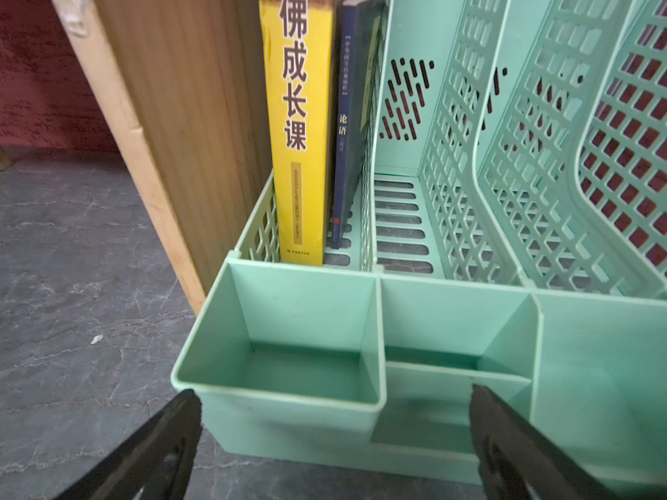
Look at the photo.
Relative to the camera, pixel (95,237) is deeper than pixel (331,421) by 17.9 cm.
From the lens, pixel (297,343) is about 19.5 cm away.
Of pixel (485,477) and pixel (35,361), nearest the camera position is pixel (485,477).
